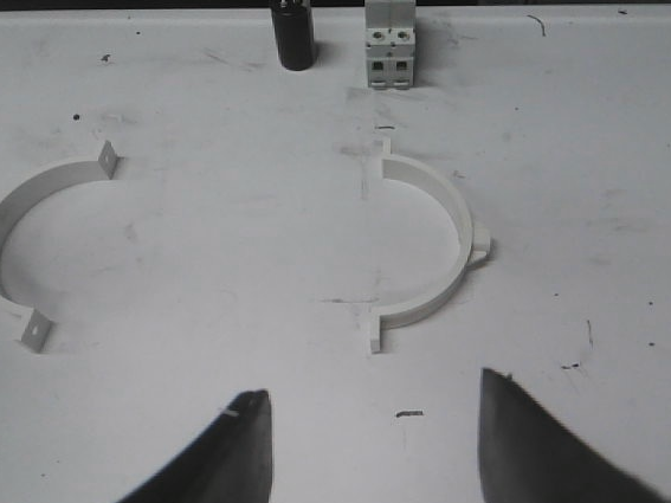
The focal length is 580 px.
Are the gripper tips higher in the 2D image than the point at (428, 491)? Yes.
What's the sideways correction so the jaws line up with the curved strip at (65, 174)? My estimate is 21 cm left.
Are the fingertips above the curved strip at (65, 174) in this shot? No.
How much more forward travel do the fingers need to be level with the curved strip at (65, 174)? Estimated 30 cm.
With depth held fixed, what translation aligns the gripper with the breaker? Correction is 1 cm right and 7 cm up.
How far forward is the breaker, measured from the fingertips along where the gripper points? Approx. 35 cm.
